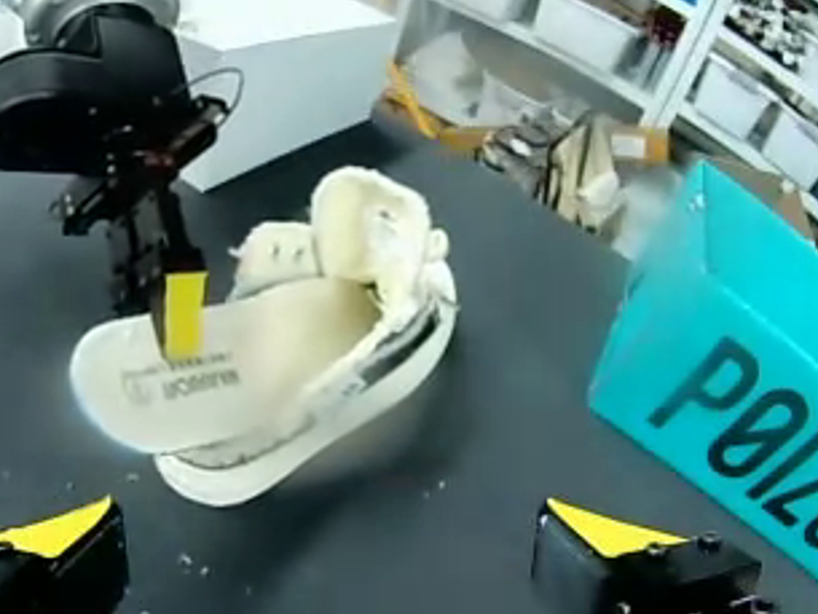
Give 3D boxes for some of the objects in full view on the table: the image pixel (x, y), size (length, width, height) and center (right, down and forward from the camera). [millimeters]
1. white shoe: [325, 325]; [217, 117, 119]; [-70, 33, 306] mm

